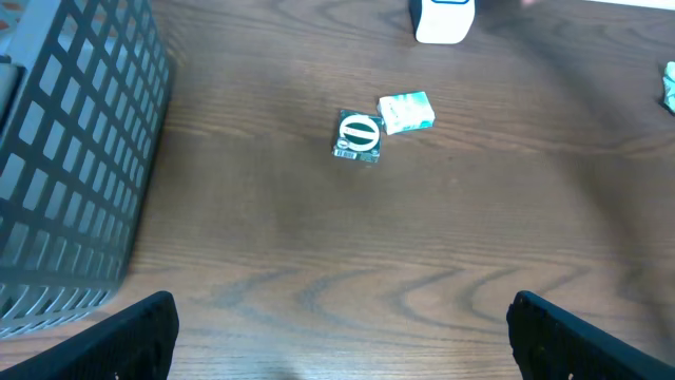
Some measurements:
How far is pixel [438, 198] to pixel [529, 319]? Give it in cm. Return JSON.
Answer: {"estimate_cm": 41.3}
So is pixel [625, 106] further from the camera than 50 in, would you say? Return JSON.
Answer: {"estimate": false}
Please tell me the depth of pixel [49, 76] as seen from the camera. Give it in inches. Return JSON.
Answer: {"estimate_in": 8.7}
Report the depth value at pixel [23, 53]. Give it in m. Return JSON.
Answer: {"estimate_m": 0.206}
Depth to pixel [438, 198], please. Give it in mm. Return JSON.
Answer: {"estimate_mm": 488}
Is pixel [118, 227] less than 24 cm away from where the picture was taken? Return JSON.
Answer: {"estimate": false}
